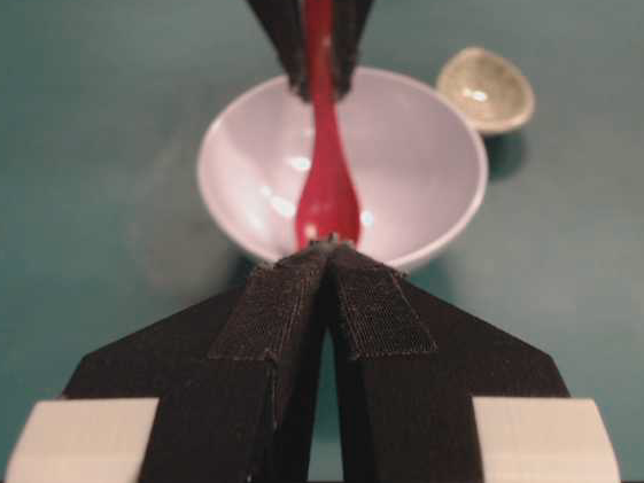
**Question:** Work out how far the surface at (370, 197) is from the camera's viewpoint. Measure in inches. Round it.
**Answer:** 16 in.

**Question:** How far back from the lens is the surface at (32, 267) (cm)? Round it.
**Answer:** 38 cm.

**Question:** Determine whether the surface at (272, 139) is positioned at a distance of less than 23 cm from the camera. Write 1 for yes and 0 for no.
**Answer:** 0

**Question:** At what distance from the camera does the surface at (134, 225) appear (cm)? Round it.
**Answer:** 39 cm.

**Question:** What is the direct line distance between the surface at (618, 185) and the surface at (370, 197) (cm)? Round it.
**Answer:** 14 cm.

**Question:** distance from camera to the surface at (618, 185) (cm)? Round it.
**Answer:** 40 cm.

